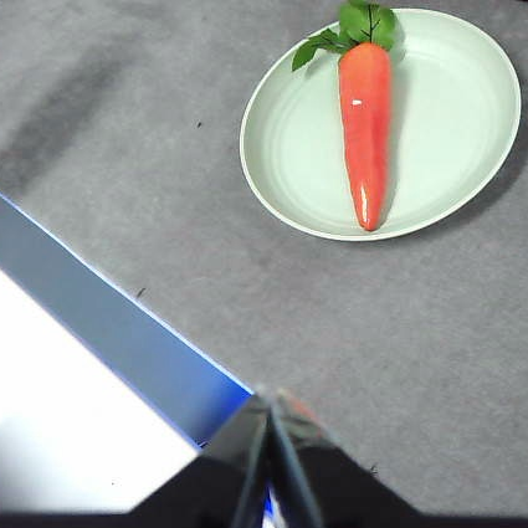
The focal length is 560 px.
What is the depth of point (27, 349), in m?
0.50
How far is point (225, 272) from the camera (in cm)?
41.8
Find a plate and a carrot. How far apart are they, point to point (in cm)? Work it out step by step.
Plate: at (455, 114), depth ≈ 40.4 cm
Carrot: at (364, 40), depth ≈ 42.0 cm
Difference in the image plane ≈ 8.7 cm
Depth difference = 42.0 − 40.4 = 1.6 cm
Straight-line distance = √(difference in the image plane² + depth difference²) = √(8.7² + 1.6²) = 8.8 cm
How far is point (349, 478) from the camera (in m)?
0.09
